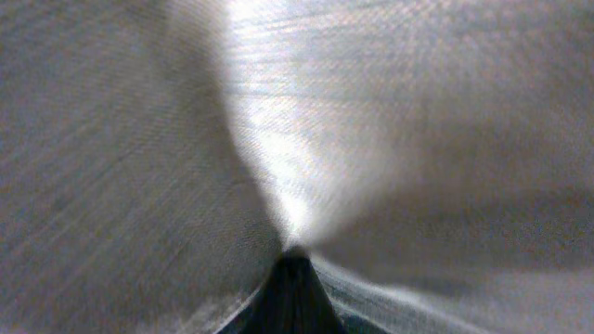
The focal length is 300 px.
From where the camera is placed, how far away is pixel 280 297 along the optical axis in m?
0.07

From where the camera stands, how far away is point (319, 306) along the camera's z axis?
0.06 metres

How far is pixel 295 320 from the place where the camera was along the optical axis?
0.06 m

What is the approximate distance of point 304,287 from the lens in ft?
0.24
